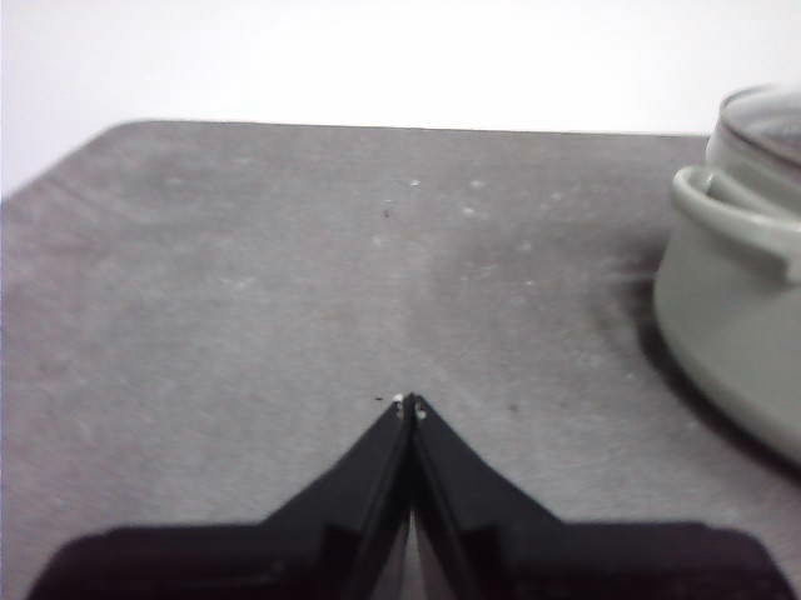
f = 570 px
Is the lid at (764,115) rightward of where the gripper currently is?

yes

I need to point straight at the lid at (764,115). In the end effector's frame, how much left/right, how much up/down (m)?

right by 0.206 meters, up by 0.057 meters

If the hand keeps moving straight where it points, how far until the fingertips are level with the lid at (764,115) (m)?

roughly 0.233 meters

